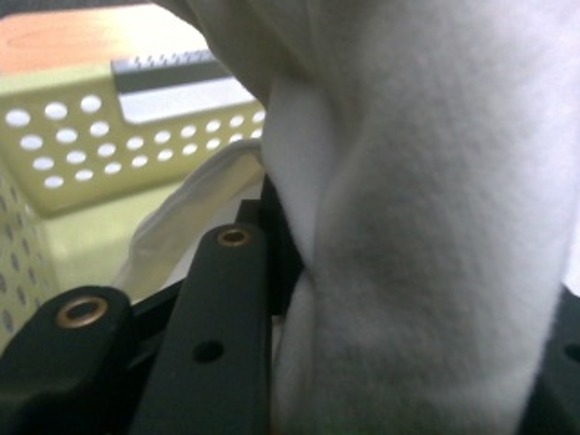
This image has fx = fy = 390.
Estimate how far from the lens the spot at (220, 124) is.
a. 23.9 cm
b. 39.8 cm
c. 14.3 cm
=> a
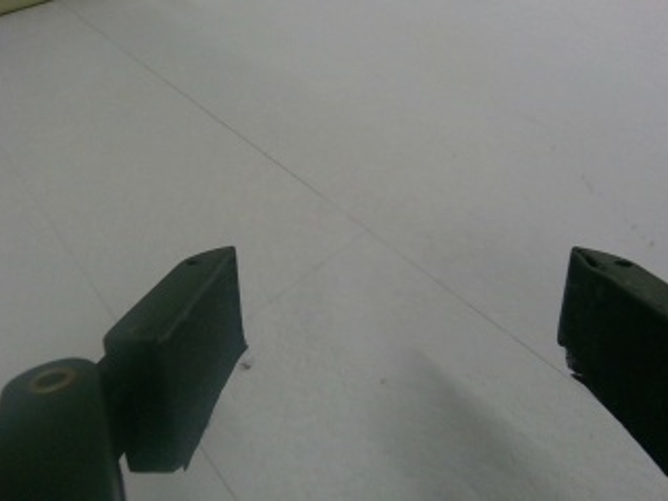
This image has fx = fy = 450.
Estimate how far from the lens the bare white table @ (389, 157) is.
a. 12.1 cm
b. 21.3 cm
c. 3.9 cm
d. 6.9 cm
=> b
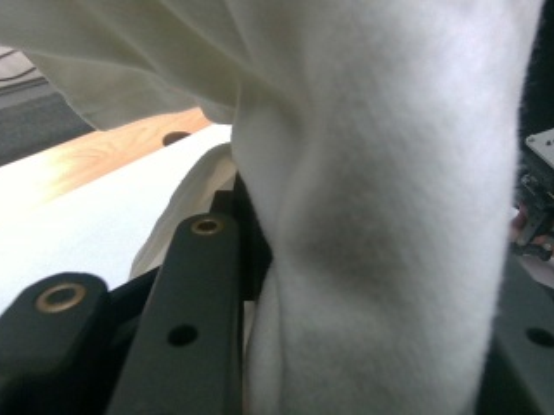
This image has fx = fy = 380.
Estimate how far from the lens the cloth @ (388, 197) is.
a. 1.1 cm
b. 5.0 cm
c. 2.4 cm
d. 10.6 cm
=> b
